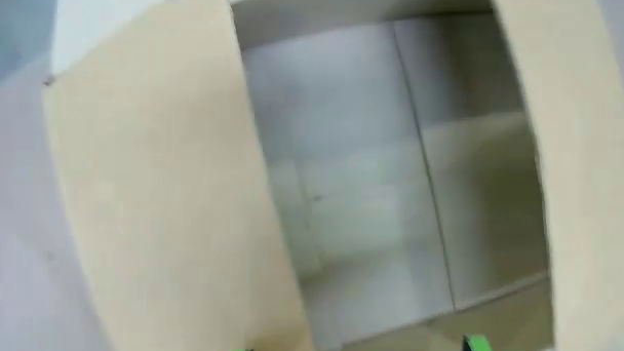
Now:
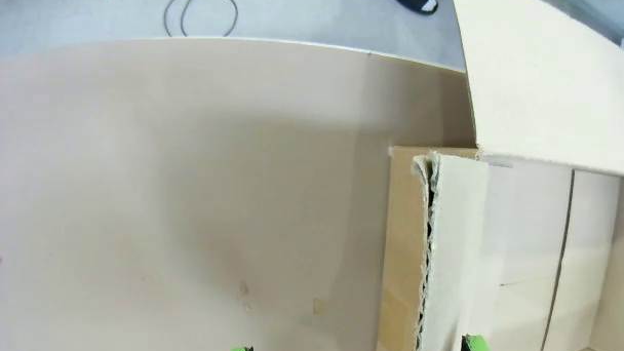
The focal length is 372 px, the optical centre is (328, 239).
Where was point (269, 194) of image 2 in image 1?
[43, 177]
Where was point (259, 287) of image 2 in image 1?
[58, 252]
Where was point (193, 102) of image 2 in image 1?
out of view
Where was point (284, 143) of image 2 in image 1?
[42, 136]
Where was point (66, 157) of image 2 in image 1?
out of view
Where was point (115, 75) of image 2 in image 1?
out of view
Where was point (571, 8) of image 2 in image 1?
out of view
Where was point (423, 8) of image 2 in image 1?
out of view
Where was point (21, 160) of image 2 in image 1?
out of view
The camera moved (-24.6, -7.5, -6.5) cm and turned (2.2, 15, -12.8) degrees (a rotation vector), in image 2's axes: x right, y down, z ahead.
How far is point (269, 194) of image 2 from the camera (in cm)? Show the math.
Match in image 1: (43, 177)
Lens distortion: too large to triangulate
Depth ≈ 25.0 cm
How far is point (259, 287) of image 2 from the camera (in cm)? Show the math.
Match in image 1: (58, 252)
Lens distortion: too large to triangulate
Depth ≈ 26.3 cm
